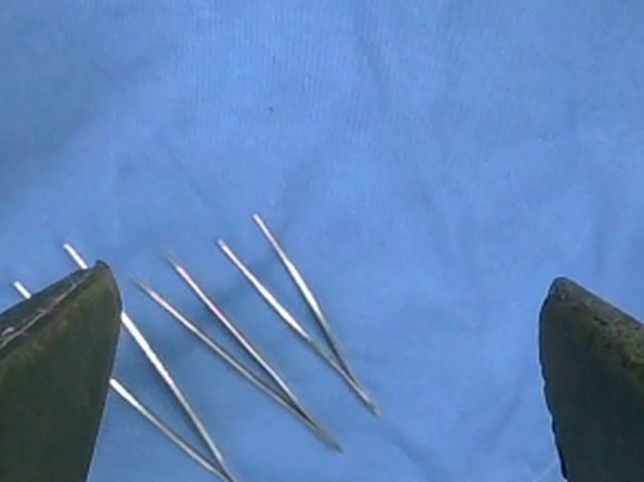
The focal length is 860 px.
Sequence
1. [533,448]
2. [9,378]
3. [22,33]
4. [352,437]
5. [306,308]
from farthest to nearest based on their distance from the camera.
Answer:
[533,448], [352,437], [306,308], [22,33], [9,378]

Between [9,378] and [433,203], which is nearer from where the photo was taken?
[9,378]

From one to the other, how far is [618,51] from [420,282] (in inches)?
4.94

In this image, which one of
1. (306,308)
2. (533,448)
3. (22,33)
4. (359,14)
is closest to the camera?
(22,33)

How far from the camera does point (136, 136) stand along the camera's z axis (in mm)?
290

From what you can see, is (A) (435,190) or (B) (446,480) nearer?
(A) (435,190)

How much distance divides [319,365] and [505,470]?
0.351 ft

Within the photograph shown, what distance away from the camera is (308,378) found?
336mm

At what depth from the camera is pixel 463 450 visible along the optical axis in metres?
0.37

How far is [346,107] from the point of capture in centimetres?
31.3

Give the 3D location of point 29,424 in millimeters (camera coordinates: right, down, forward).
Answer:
(-37, 23, 111)

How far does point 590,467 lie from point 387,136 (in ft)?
0.70

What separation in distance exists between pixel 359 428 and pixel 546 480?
10.3cm

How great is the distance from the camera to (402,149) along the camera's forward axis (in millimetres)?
324

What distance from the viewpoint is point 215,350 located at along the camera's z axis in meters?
0.32

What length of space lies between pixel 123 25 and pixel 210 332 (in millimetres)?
114

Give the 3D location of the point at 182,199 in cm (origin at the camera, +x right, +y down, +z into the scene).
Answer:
(-4.9, -1.5, 30.0)

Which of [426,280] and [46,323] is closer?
[46,323]

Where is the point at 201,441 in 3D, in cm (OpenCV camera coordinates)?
(-4.5, 7.5, 32.8)

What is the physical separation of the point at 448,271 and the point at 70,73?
163 mm

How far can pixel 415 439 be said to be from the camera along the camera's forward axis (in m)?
0.36

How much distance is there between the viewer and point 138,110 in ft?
0.94

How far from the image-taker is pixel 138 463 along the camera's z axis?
0.32 m
